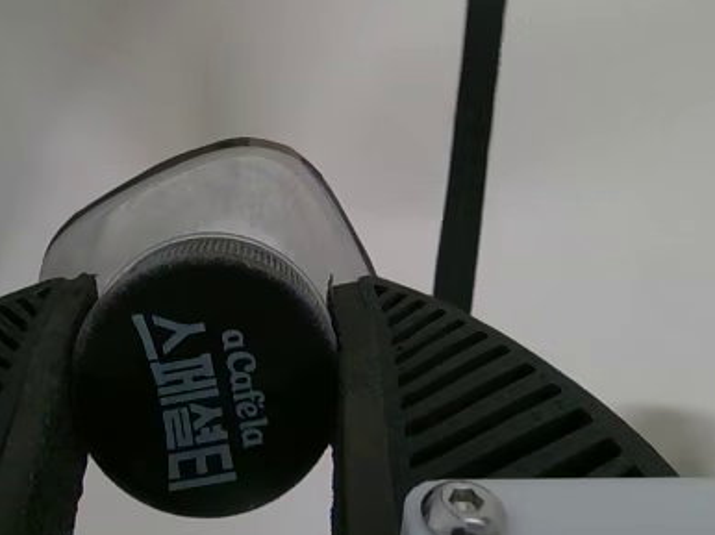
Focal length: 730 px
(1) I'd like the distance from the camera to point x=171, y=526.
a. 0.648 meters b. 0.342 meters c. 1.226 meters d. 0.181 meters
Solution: b
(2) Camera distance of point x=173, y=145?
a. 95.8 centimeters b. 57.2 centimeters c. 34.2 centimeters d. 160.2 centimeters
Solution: c
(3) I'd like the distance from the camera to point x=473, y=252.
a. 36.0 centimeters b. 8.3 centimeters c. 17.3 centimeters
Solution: a
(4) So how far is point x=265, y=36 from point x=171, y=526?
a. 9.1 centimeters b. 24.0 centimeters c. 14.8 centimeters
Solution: b
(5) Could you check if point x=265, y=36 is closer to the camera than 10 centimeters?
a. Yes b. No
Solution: b
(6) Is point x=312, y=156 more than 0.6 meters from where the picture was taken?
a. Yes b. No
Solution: b
